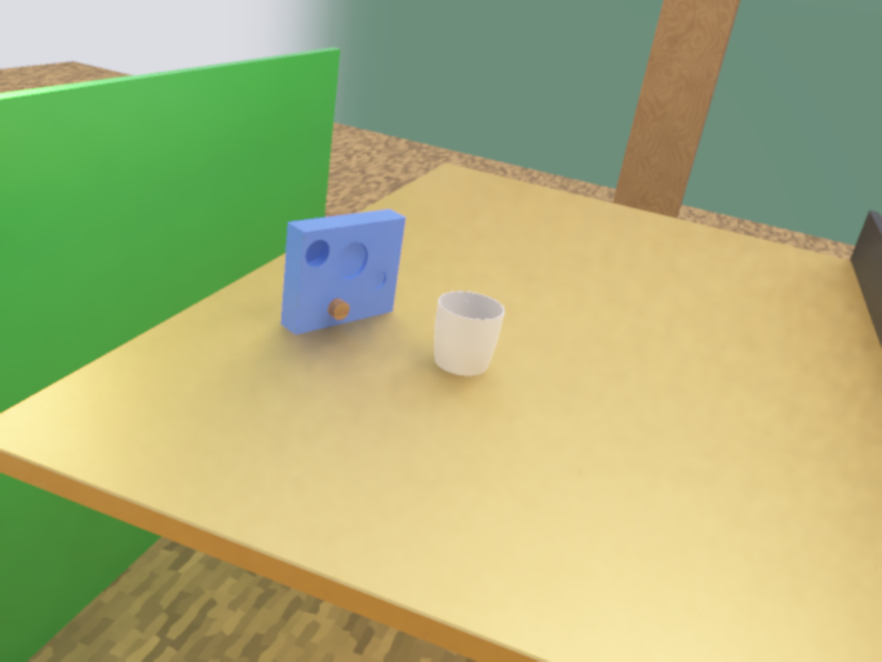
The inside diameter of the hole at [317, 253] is 3.8 cm.
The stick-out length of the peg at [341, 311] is 1.5 cm.
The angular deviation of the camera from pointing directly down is 64 degrees.
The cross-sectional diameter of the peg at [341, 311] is 2.7 cm.
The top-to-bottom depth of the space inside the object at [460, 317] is 7.8 cm.
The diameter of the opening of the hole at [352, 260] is 5.4 cm.
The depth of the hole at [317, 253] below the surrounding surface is 1.8 cm.
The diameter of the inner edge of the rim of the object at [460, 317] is 8.5 cm.
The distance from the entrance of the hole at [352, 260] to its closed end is 0.6 cm.
